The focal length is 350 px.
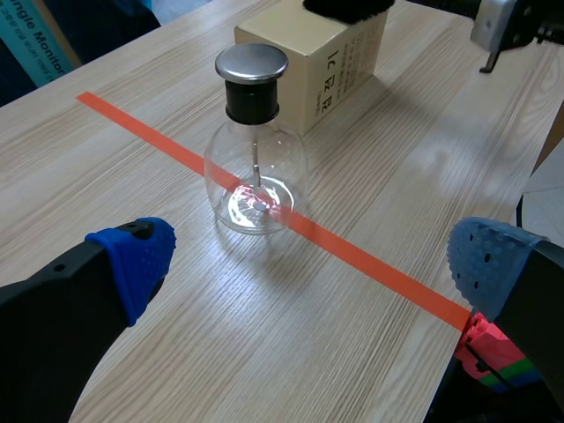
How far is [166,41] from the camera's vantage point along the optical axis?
0.539 meters

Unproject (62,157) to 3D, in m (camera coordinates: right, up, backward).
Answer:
(-0.253, 0.070, -0.390)

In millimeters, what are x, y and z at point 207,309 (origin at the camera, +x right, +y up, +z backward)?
(-64, -76, -288)

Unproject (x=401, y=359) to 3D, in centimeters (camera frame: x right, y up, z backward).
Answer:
(8.9, -10.9, -26.4)

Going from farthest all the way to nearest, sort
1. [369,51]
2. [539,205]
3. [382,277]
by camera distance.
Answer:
1. [539,205]
2. [369,51]
3. [382,277]

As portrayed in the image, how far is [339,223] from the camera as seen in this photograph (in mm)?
339

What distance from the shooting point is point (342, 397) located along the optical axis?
249 millimetres

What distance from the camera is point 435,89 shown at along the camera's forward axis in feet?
1.539

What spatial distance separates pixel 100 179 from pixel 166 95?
15.5cm

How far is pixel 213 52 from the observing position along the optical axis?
0.523 metres

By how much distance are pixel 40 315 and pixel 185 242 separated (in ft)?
0.868

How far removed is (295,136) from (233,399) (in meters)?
0.210

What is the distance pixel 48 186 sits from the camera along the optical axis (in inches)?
14.35

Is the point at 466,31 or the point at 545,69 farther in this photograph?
the point at 466,31

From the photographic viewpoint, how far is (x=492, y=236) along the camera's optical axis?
89 millimetres

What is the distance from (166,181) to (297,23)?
0.219 meters

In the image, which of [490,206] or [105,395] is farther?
[490,206]

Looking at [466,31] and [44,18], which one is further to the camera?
[466,31]

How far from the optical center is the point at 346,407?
24.6 centimetres

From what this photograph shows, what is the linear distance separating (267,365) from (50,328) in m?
0.217

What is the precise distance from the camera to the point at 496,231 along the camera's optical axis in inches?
3.44

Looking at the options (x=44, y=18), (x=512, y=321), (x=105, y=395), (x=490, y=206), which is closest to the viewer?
(x=512, y=321)

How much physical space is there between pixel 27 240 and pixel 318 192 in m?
0.286
